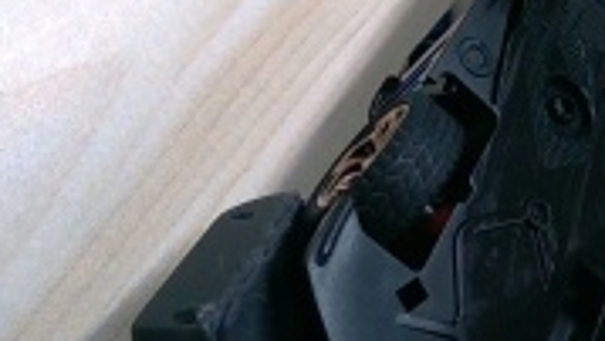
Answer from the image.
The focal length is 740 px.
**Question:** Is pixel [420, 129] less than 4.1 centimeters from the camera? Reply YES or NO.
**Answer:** NO

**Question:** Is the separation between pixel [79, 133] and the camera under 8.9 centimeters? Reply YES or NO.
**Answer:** NO

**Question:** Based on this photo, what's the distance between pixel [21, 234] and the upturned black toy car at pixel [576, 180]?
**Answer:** about 7.6 centimeters

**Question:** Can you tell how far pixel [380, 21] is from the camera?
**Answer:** about 14.9 centimeters

